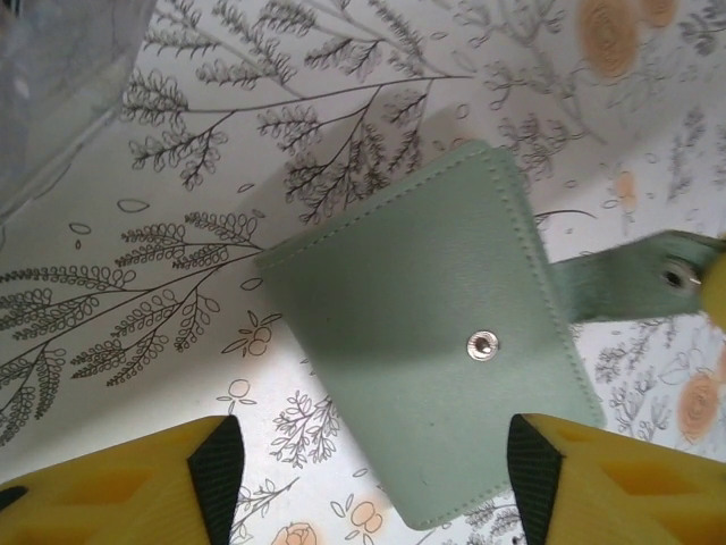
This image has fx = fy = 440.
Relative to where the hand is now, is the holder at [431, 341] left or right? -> Right.
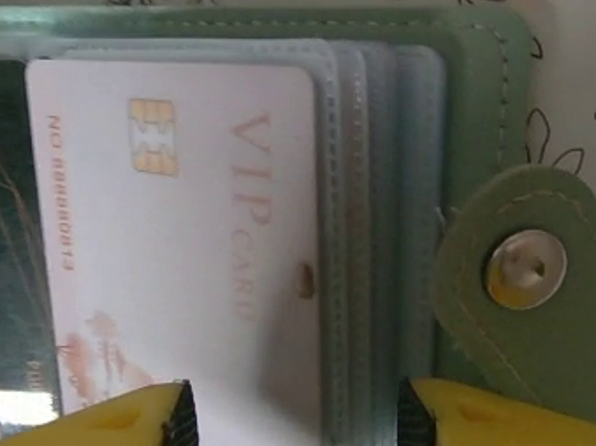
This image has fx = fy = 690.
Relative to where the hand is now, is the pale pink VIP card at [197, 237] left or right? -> Left.
